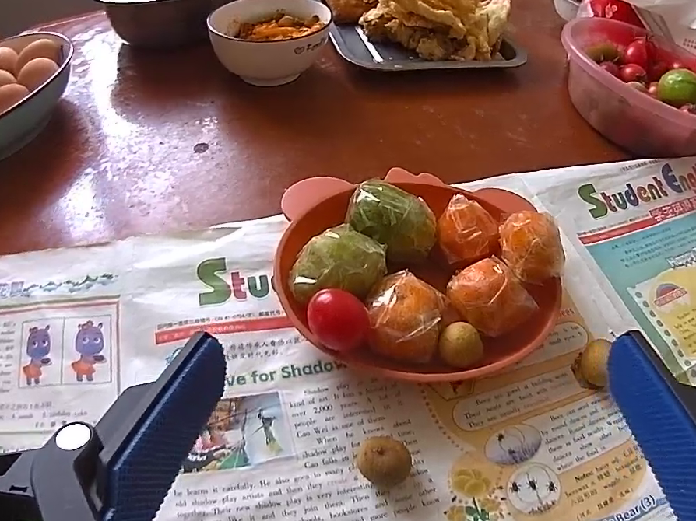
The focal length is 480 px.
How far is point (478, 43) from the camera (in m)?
0.479
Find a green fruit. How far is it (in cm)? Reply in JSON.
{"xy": [680, 85], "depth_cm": 38.6}
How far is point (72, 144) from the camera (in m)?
0.321
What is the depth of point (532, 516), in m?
0.190
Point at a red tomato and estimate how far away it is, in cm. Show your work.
Location: (338, 321)
Endpoints: (337, 288), (337, 350)
Size in the image = 350 − 288 = 62 px
True size ≈ 2.8 cm
Distance = focal length × true size ÷ size in the image = 480 × 2.8 ÷ 62 = 21.7 cm
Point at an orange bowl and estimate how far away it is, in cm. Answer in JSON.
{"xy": [312, 205], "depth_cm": 27.7}
